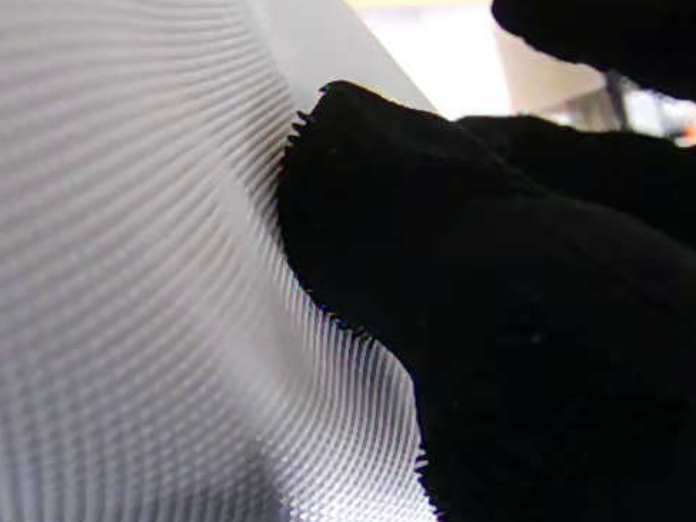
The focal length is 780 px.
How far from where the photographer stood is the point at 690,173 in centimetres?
17.4

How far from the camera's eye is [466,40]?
863 mm

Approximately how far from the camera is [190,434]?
8.1 centimetres

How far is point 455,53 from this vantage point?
33.67 inches

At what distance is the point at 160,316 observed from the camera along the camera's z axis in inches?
3.02
